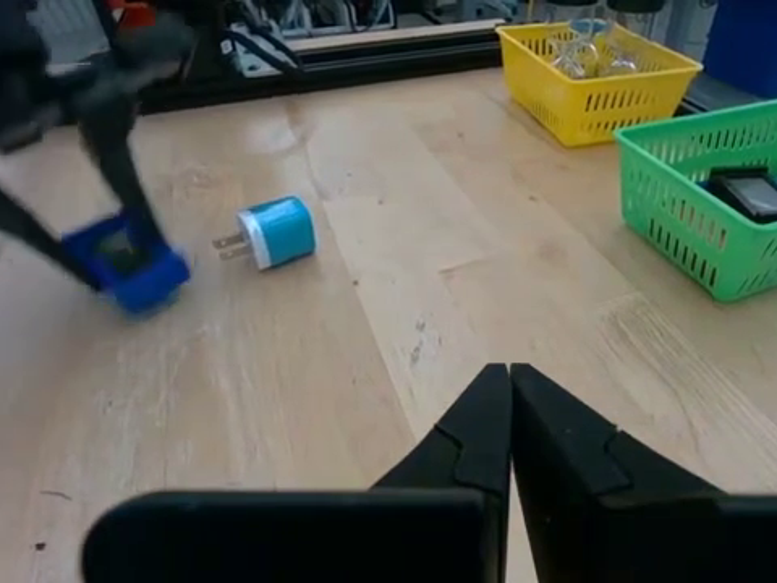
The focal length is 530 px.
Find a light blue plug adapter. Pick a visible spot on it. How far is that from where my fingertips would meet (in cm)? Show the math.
Where the fingertips would meet: at (507, 386), depth ≈ 10.9 cm
Light blue plug adapter: at (279, 232), depth ≈ 28.5 cm
Forward = object depth − fingertip depth = 28.5 − 10.9 = 17.6 cm
Right of the fingertips ≈ -10.6 cm
Down from the fingertips ≈ -5.3 cm
Distance = √(forward² + right² + down²) = √(17.6² + (-10.6)² + (-5.3)²) = 21.2 cm
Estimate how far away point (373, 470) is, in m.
0.201
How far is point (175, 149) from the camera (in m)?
0.412
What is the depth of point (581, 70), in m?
0.425
